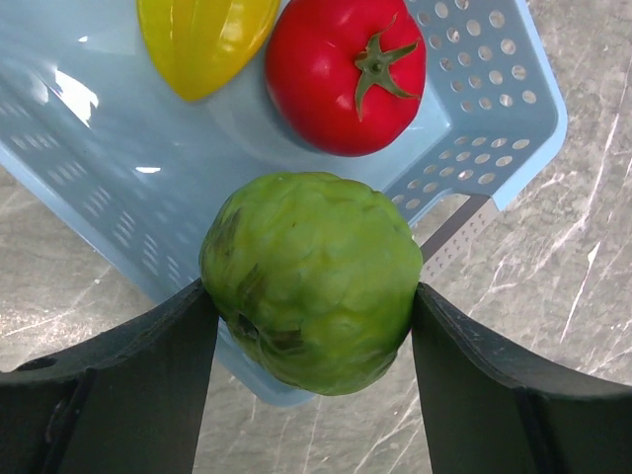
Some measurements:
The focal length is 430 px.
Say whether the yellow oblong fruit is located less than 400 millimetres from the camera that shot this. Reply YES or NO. YES.
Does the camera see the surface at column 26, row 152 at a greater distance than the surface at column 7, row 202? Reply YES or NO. NO.
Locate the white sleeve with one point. White sleeve not found.
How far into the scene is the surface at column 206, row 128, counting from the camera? 231 millimetres.
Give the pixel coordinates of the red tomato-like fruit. column 346, row 70
